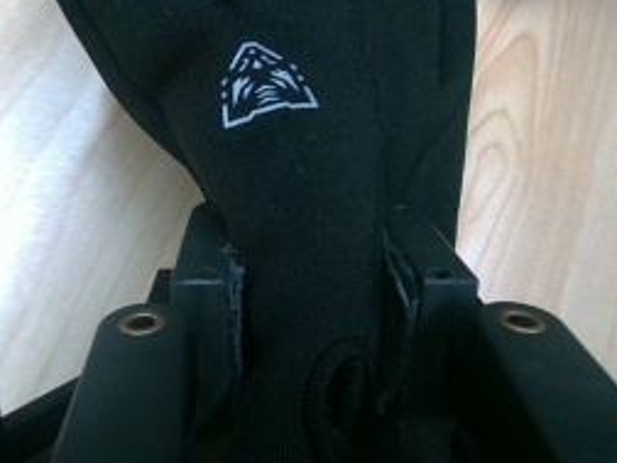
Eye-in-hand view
distance camera the spot at pixel column 552, row 207
In cm, please. Leave out the unit.
18.6
distance camera the spot at pixel column 277, row 263
In cm, please. Leave out the unit.
8.9
distance camera the spot at pixel column 341, row 246
In cm, please. Leave out the unit.
9.0
distance camera the small white triangular logo @ column 268, row 82
In cm, please. Leave out the unit.
9.6
distance camera the spot at pixel column 380, row 329
In cm, please. Leave out the unit.
9.0
distance camera the spot at pixel column 498, row 390
In cm, please. Leave out the unit.
6.9
